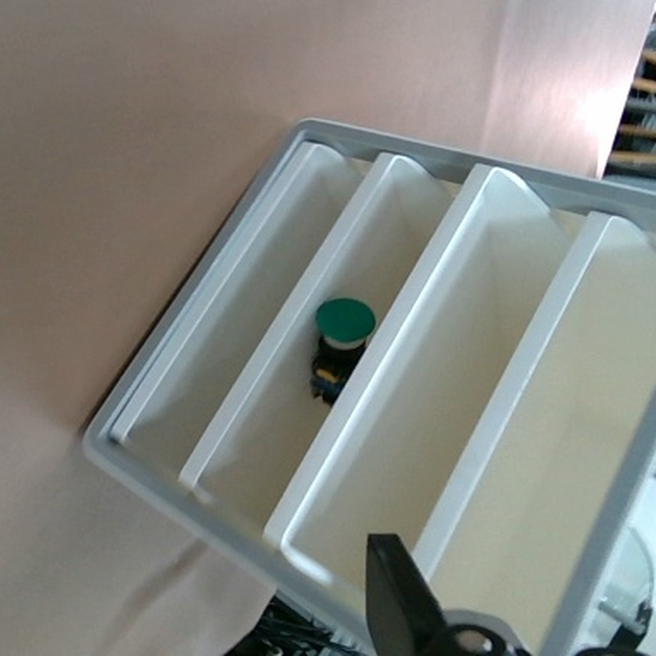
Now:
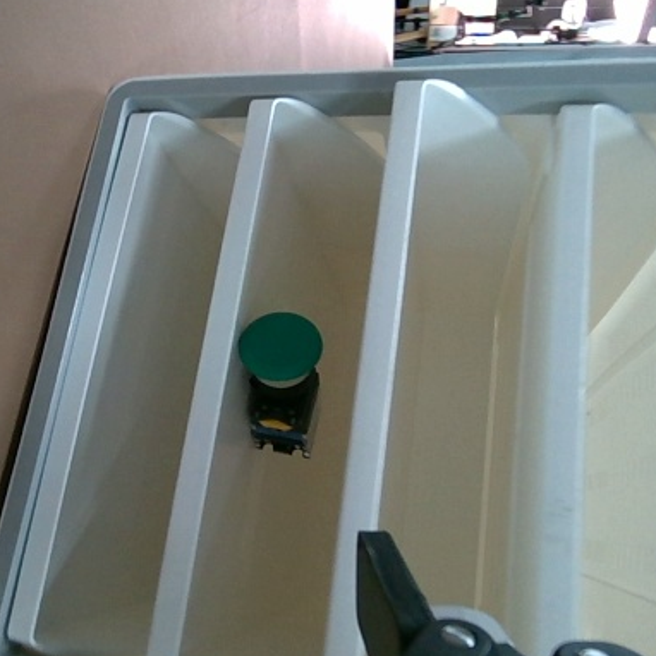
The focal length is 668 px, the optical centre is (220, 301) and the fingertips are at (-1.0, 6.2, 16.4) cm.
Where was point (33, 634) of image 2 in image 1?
[124, 437]
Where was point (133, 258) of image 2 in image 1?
[271, 233]
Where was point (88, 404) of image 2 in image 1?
[208, 316]
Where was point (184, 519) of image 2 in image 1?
[230, 406]
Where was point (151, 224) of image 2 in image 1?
[292, 216]
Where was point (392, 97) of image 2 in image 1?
[469, 172]
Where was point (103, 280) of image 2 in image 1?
[247, 240]
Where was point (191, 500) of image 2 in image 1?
[239, 395]
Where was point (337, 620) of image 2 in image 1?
[289, 494]
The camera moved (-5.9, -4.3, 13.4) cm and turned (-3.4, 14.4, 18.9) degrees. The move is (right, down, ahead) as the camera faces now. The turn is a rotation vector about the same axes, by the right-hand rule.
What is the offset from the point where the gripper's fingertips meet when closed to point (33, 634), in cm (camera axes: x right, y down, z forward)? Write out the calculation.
Match in image 1: (124, 437)
Lens distortion: small
Without the rotation = (124, 437) rotated by (3.4, -14.4, -18.9) degrees = (-5, 457)
Parallax in y = 457 - 634 = -177 px
Pixels from centre = 457 - 301 = 156 px
Depth = (focal length · move down - pixels from centre · move ahead) / parallax = (668 · (-4.3) - 156 · 13.4) / (-177) = (-2872.4 - 2090.4) / (-177) = -4962.8 / (-177) = 28.0 cm
Right of the camera ≈ -7.9 cm
Down from the camera ≈ 14.1 cm
Offset = (right, down, depth) - fingertips = (-7.9, 14.1, 28.0) - (-1.0, 6.2, 16.4) = (-6.9, 7.9, 11.6) cm
Between the fingers? no
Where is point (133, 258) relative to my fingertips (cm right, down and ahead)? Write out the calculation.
Match in image 1: (271, 233)
Lens distortion: small
Without the rotation = (271, 233) rotated by (3.4, -14.4, -18.9) degrees = (72, 206)
Parallax in x = 72 - 133 = -61 px
Pixels from centre = 72 - 220 = -148 px
Depth = (focal length · move right - pixels from centre · move ahead) / parallax = (668 · (-5.9) - (-148) · 13.4) / (-61) = (-3941.2 - (-1983.2)) / (-61) = -1958 / (-61) = 32.1 cm
Right of the camera = (x - centre x) · depth / focal length = (133 - 220) · 32.1 / 668 = -4.2 cm
Down from the camera = (y - centre y) · depth / focal length = (258 - 301) · 32.1 / 668 = -2.1 cm
Offset = (right, down, depth) - fingertips = (-4.2, -2.1, 32.1) - (-1.0, 6.2, 16.4) = (-3.2, -8.3, 15.7) cm
Between the fingers? no
